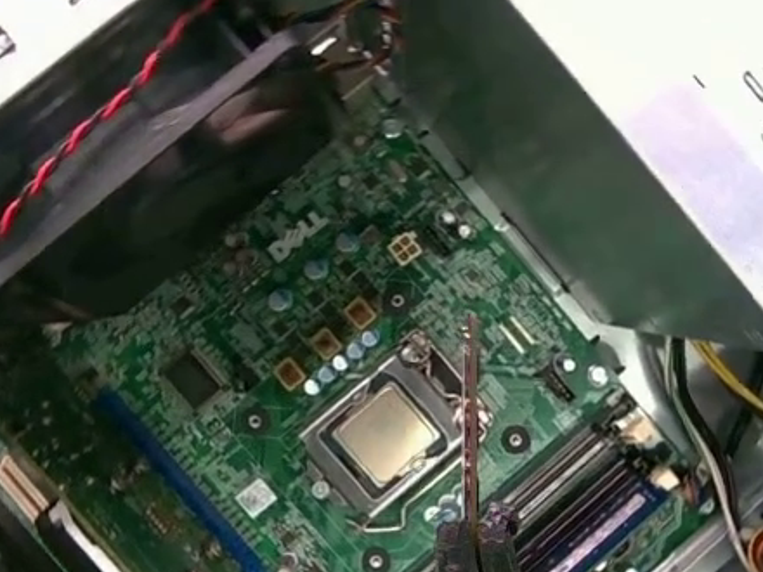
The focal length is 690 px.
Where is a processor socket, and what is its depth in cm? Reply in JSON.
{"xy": [389, 432], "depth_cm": 27.4}
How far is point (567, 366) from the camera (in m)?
0.27
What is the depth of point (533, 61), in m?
0.15
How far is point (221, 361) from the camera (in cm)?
27.6
